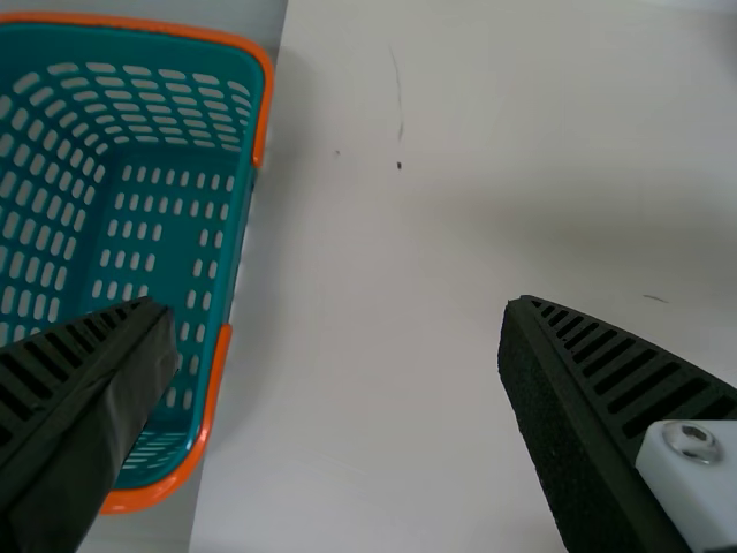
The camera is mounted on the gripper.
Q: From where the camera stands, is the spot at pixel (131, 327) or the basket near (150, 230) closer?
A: The spot at pixel (131, 327).
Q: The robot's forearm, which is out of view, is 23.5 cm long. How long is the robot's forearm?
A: 23.5 cm
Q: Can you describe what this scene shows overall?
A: Two dark, ridged gripper fingers reach in from the lower left and right above a white surface with a few dark marks. On the left is a teal plastic container with slotted holes and an orange rim. The white surface between the fingers is otherwise clear.
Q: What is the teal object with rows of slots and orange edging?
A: It is a plastic basket.
